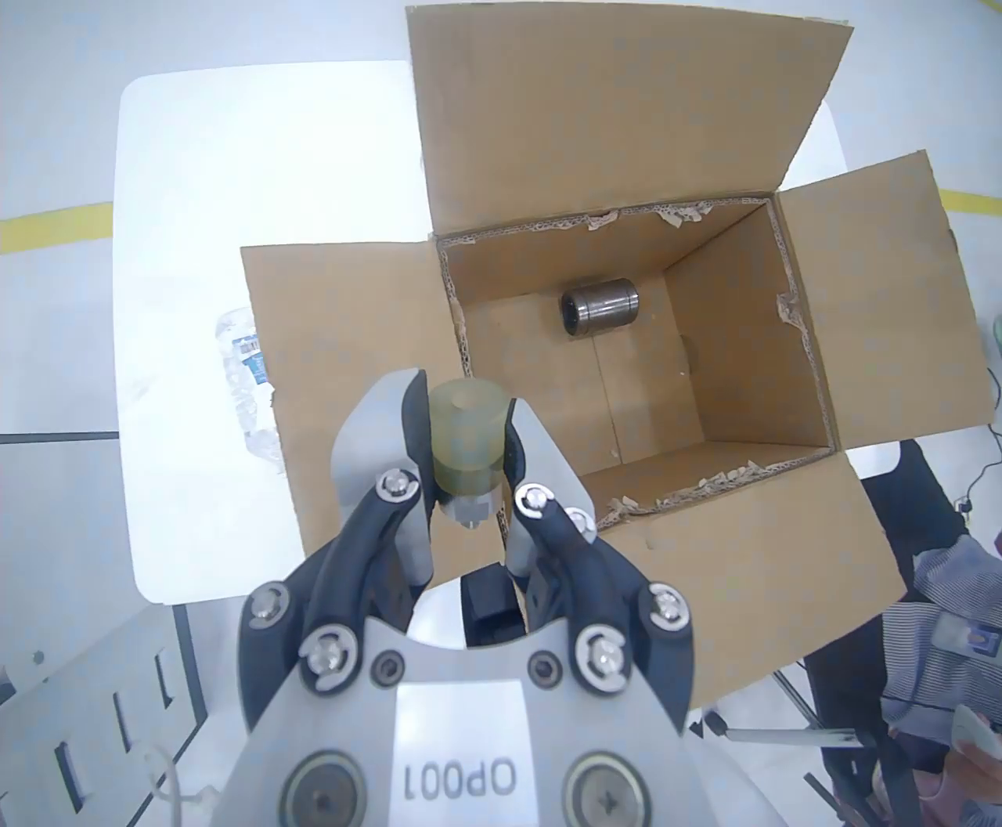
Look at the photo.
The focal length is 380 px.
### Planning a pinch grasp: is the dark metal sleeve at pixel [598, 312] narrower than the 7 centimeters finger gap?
Yes.

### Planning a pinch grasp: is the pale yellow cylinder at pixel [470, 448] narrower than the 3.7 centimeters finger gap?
Yes.

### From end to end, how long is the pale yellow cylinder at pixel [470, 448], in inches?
Approx. 1.5 inches.

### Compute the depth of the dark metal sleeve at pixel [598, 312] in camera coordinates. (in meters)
Approx. 0.392 meters.

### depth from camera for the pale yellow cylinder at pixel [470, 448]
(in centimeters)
Approx. 11.4 centimeters.

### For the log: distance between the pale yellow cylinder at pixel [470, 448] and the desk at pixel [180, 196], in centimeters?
Approx. 48.9 centimeters.

